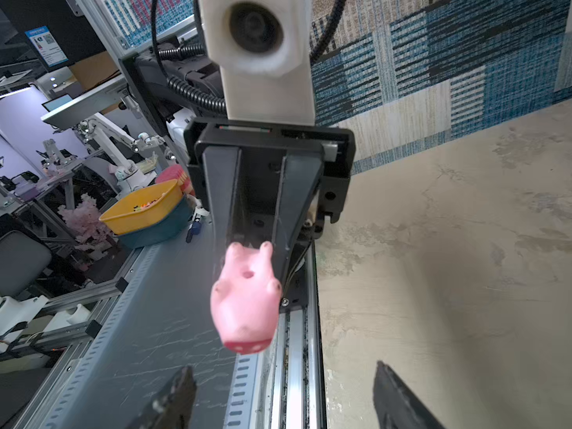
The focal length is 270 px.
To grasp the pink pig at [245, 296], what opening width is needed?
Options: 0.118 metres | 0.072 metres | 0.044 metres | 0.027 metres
0.027 metres
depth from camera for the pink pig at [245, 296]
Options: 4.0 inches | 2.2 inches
4.0 inches
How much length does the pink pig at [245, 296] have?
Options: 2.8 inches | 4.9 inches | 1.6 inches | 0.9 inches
1.6 inches
